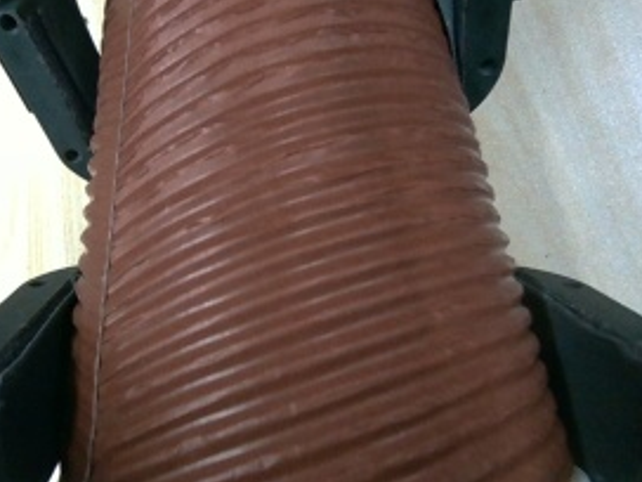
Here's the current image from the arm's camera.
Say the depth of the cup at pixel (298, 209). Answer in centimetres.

6.1 centimetres.

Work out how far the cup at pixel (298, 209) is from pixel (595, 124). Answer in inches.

5.0 inches.

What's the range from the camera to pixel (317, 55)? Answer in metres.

0.067 metres.

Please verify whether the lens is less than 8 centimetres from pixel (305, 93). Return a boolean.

True

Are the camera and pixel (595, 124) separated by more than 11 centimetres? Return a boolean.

True

